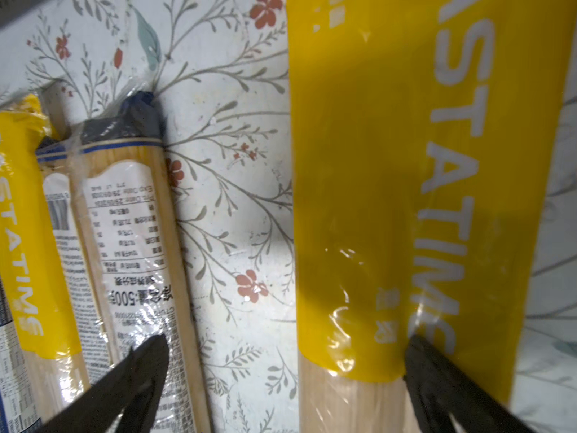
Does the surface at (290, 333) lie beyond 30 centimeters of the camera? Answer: no
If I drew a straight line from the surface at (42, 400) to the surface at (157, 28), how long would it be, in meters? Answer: approx 0.254 meters
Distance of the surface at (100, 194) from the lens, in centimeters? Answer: Around 12.2 centimeters.
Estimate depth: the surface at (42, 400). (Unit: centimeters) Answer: I'd estimate 18.0 centimeters.
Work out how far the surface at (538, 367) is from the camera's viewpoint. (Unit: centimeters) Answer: Close to 9.9 centimeters.
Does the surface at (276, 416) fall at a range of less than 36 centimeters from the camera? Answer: yes
